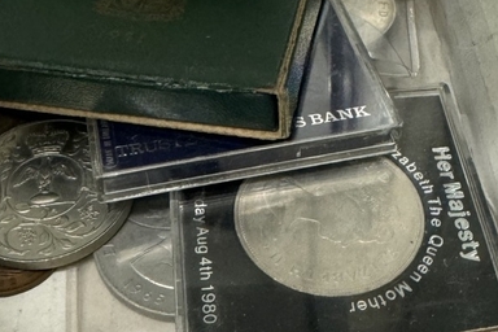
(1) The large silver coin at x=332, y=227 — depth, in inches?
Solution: 10.0 inches, roughly.
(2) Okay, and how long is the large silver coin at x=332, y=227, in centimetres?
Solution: Best guess, 4.0 centimetres.
